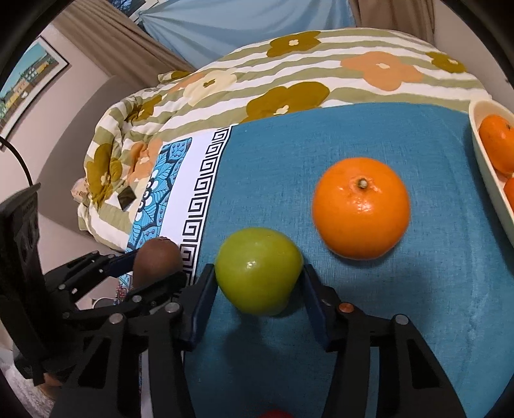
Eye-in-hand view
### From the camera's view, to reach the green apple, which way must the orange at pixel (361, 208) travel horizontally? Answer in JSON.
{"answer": "left"}

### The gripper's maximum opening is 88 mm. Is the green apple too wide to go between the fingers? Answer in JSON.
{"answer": false}

